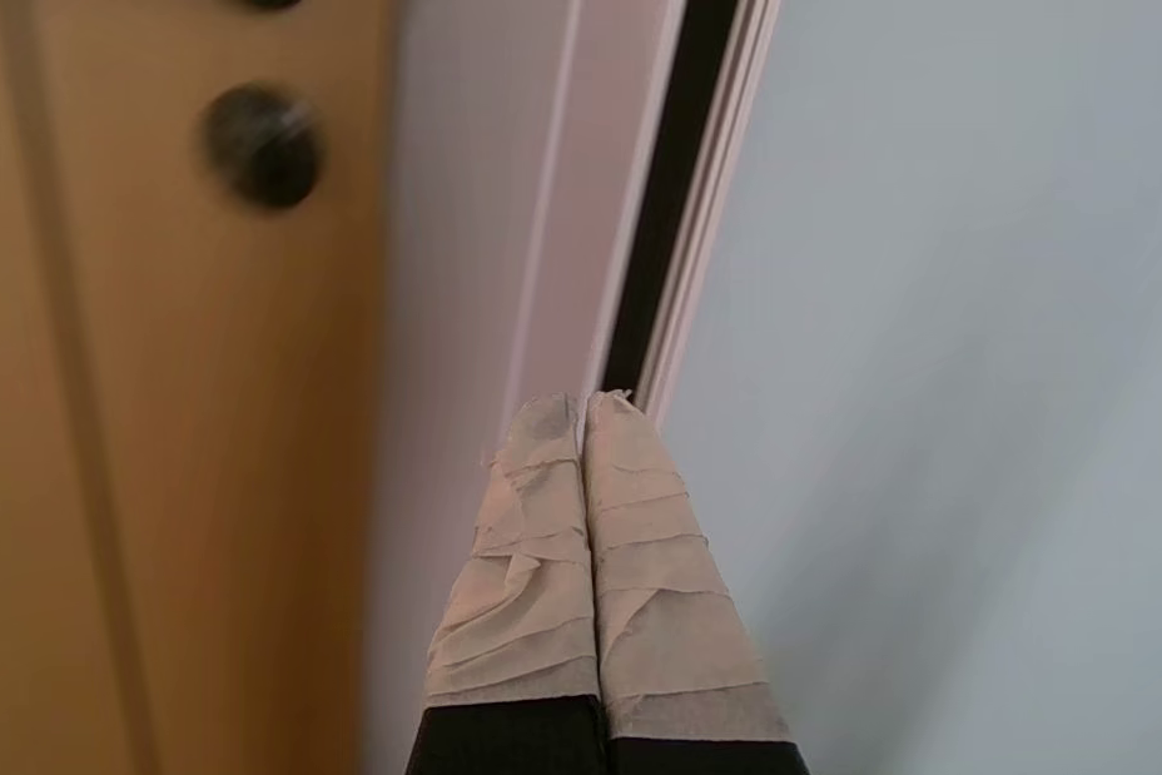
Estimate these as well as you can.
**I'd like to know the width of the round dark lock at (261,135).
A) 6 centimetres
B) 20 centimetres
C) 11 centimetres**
A

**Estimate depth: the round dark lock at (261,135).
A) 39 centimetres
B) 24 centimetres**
A

